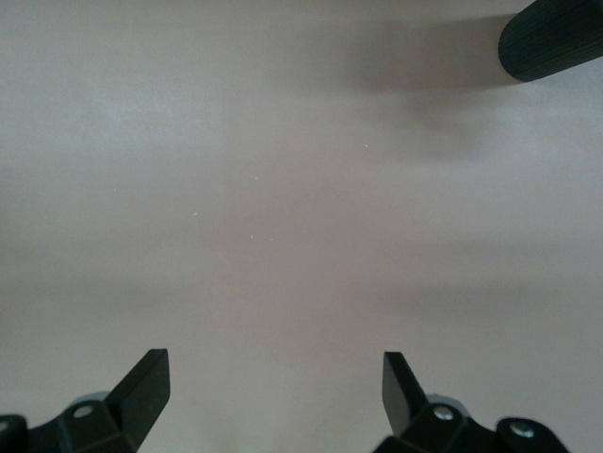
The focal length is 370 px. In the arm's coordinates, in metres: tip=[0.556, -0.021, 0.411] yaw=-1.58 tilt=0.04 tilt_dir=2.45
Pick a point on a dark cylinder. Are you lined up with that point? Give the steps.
Dark cylinder: pixel (556, 35)
Where the gripper would land: (301, 226)
Error right in the image ≈ 0.280 m
Error up in the image ≈ 0.226 m
Image right, in the arm's axes = (cos(yaw), sin(yaw)) = (cos(-1.58), sin(-1.58)) = (-0.009, -1.000)
Image up, in the arm's axes = (-sin(yaw), cos(yaw)) = (1.000, -0.009)
Move = error right × image right + error up × image up = 0.280 × (-0.009, -1.000) + 0.226 × (1.000, -0.009) = (0.223, -0.282) m
Target = tip + move = (0.556, -0.021) + (0.223, -0.282) = (0.779, -0.303) m
Length of the move = √(0.223² + (-0.282)²) = 0.360 m
Lined up (within 0.02 m)? 0.360 ≥ 0.02, so no
